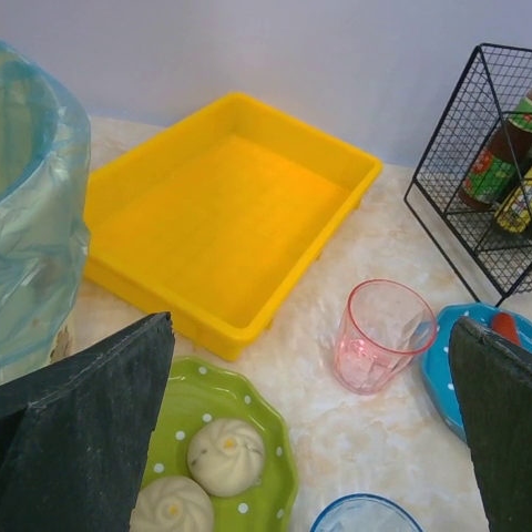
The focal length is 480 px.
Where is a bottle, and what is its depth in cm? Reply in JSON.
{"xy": [492, 171], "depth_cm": 63.6}
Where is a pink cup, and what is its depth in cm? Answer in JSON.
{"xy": [387, 329], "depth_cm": 47.4}
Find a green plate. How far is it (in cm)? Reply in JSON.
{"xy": [208, 394], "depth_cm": 41.7}
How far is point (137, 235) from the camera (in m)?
0.535
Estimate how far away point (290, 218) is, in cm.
62.2
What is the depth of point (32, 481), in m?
0.076
